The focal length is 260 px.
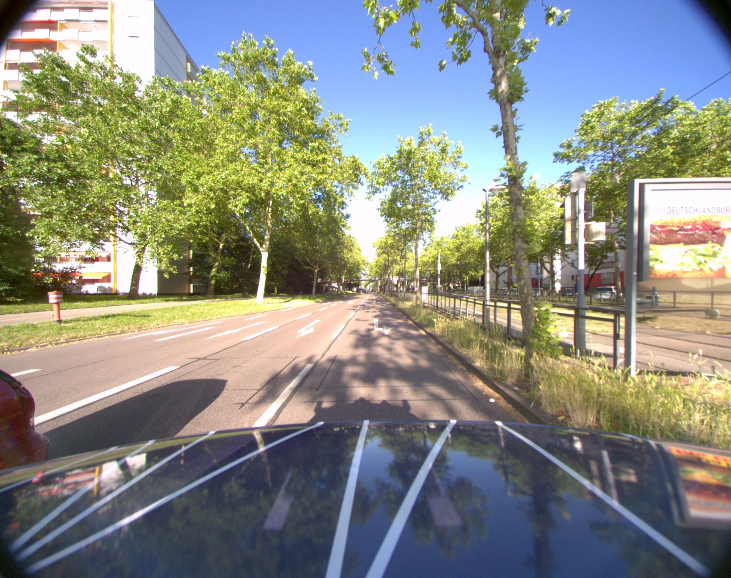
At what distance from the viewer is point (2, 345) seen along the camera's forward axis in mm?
7472

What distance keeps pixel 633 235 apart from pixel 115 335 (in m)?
14.8

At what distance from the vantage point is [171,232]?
15.9 m

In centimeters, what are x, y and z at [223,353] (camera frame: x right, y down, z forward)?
(-412, 176, 737)

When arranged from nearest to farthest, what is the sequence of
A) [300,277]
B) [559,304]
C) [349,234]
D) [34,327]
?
[34,327]
[559,304]
[349,234]
[300,277]

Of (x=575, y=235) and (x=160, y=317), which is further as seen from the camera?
(x=160, y=317)

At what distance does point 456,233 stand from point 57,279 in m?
43.2

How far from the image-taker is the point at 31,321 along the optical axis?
36.3 feet

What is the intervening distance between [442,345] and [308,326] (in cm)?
730

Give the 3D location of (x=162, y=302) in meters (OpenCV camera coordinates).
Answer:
(-16.34, 0.85, 20.56)

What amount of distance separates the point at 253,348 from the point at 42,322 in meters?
10.5

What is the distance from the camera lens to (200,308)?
17.2 metres

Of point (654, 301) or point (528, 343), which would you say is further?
point (528, 343)

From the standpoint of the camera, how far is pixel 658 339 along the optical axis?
3184mm

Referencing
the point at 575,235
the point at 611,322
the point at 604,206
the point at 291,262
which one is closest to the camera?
the point at 611,322

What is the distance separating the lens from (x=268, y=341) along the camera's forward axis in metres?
8.96

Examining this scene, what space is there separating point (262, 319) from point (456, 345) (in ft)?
40.2

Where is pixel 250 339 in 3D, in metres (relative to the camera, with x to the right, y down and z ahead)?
(-4.20, 1.72, 9.21)

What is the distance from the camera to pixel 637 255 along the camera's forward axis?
3215mm

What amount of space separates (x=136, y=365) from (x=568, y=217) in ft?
35.2

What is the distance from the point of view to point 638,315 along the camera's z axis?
3.21 meters

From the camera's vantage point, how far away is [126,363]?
21.2 feet

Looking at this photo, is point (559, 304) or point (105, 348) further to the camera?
point (559, 304)
